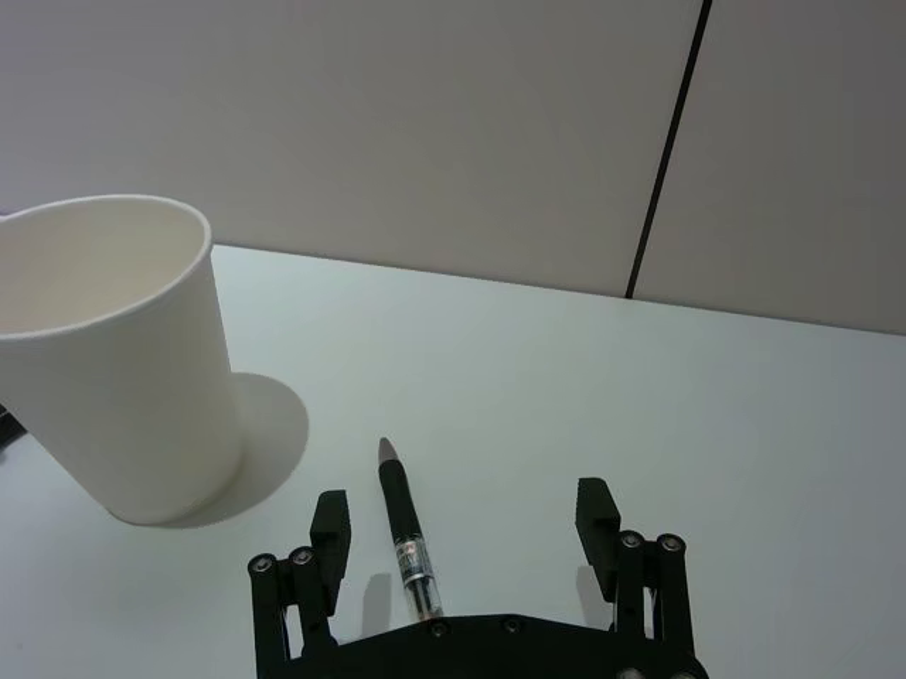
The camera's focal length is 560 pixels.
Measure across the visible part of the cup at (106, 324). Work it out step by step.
Physical size ≈ 13.6 cm
Endpoints: (87, 197), (136, 523)
Size in the image = √((136 - 87)² + (523 - 197)²) = 330 px
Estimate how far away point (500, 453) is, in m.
0.271
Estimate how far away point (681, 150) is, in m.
0.289
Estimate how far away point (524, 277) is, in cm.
36.9
